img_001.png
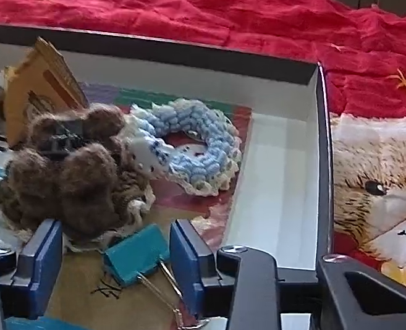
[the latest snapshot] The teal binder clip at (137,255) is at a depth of 18.4cm.
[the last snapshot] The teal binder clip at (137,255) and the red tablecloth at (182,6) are 30.1cm apart.
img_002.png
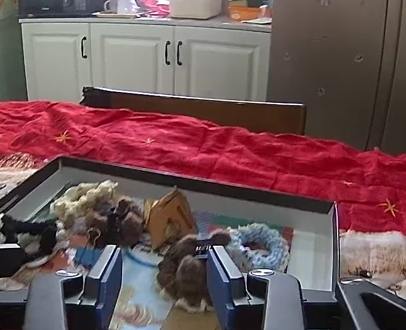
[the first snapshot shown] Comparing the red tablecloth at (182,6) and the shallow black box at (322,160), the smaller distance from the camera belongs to the shallow black box.
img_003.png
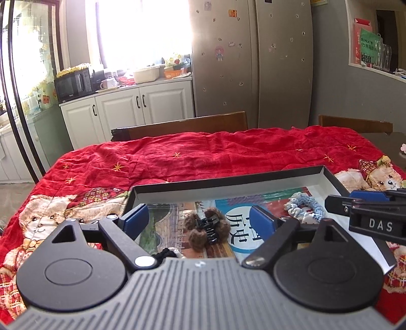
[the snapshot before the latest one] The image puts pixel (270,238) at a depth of 37.5cm.
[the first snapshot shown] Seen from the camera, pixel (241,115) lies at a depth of 27.6cm.
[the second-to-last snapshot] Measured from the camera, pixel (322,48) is 132.5cm away.
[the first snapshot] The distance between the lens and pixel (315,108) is 25.5cm.
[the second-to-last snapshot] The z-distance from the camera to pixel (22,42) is 205.1cm.
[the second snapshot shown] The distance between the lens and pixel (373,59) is 128.4cm.
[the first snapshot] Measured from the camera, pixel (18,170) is 17.0cm away.
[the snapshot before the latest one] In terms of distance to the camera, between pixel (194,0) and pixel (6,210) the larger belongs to pixel (194,0).
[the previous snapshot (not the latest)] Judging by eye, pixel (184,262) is 30.1cm from the camera.
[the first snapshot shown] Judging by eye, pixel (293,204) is 22.3cm from the camera.
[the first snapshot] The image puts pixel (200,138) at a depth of 25.3cm.
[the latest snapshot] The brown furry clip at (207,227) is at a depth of 21.0cm.
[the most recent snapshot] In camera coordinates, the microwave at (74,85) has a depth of 141.8cm.
